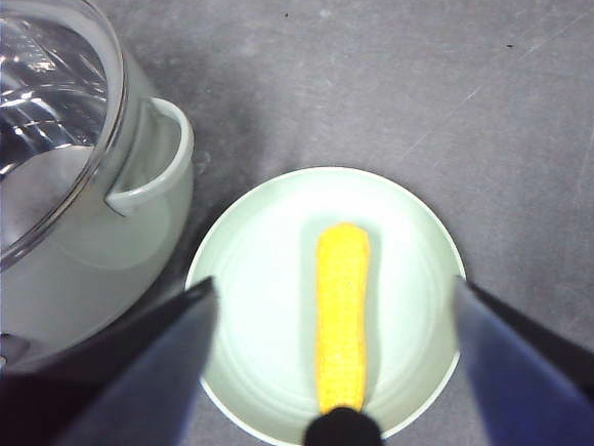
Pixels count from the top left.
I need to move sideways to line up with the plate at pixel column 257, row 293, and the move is 6 cm to the left.
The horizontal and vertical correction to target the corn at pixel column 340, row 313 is 0 cm to the right and 11 cm down.
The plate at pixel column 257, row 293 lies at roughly 35 cm from the camera.
